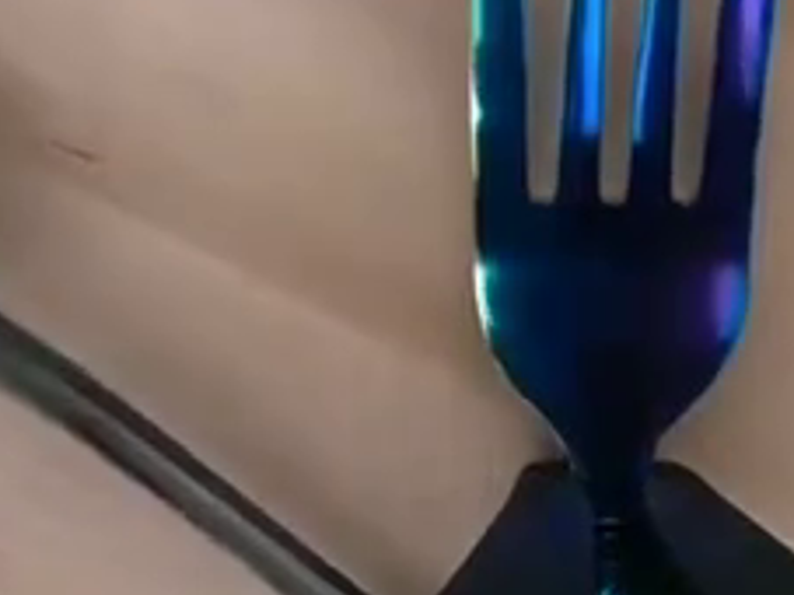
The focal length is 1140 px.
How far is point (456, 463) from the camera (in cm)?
10.4
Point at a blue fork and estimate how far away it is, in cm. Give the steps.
Location: (610, 278)
Endpoints: (475, 284), (748, 302)
Size in pixels = √((748 − 475)² + (302 − 284)²) = 274 px
Actual size ≈ 2.2 cm
Distance = focal length × actual size ÷ size in pixels = 1140 × 2.2 ÷ 274 = 9.2 cm
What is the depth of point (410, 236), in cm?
9.8
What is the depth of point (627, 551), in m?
0.095
